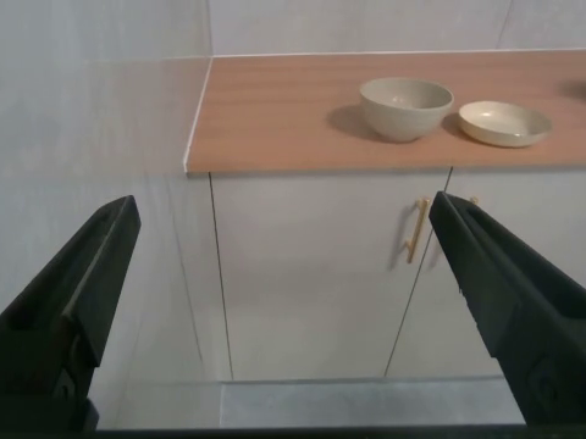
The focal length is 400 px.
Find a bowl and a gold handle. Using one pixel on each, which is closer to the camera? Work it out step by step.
Bowl: at (390, 107), depth ≈ 57.9 cm
Gold handle: at (420, 203), depth ≈ 63.8 cm
Compare the depths: 57.9 < 63.8
Answer: bowl
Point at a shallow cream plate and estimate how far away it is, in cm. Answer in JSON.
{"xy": [507, 133], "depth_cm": 59.6}
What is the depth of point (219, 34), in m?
0.975
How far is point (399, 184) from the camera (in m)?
0.613
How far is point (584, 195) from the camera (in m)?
0.653
